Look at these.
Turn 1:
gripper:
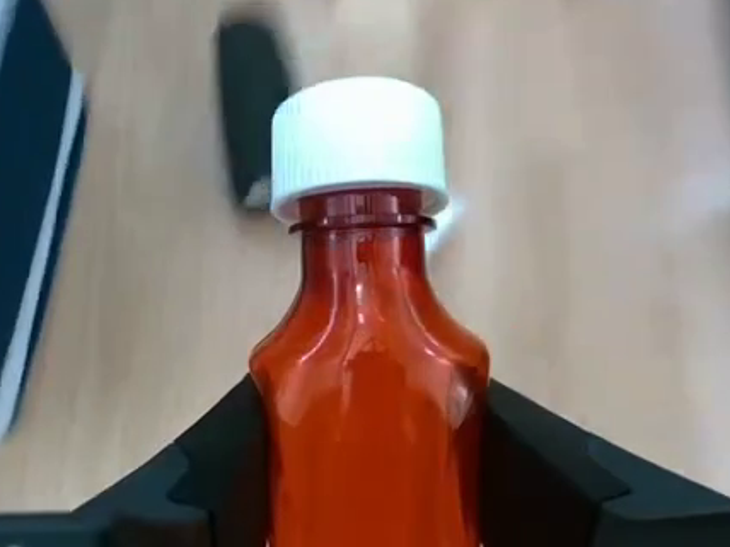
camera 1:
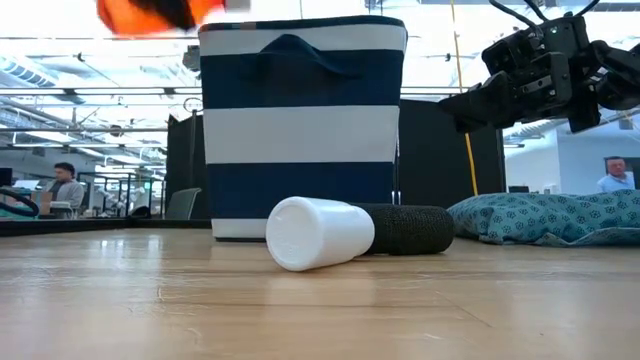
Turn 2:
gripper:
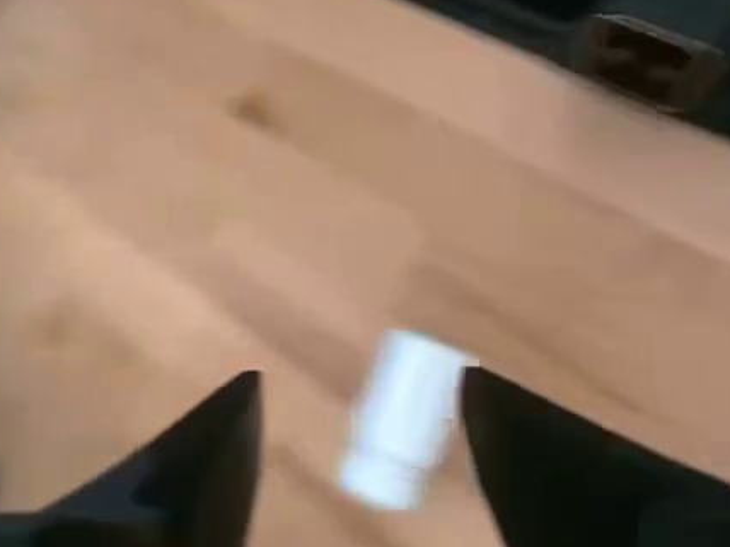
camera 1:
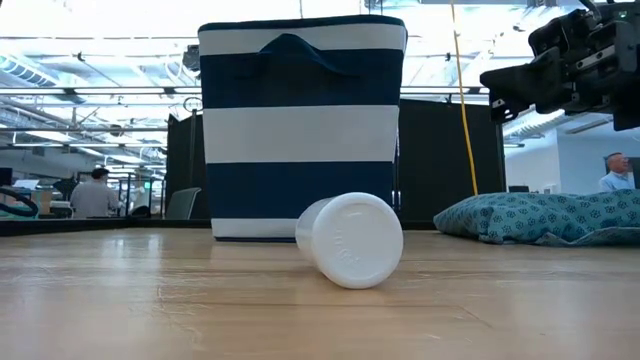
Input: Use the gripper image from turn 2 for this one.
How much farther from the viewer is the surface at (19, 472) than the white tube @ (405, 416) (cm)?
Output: 8.2 cm
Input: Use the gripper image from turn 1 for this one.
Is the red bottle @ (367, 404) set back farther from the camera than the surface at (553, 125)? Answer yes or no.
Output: no
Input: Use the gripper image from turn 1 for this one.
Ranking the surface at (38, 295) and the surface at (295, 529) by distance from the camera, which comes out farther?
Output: the surface at (38, 295)
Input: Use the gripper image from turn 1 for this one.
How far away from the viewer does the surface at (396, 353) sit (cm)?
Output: 8.2 cm
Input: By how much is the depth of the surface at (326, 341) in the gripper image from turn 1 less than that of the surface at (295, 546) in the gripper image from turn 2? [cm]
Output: 18.9 cm
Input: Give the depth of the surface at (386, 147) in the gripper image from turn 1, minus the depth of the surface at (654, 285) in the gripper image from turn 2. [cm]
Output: -16.5 cm
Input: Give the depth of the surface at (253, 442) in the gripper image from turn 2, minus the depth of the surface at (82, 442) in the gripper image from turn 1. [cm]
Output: -16.8 cm
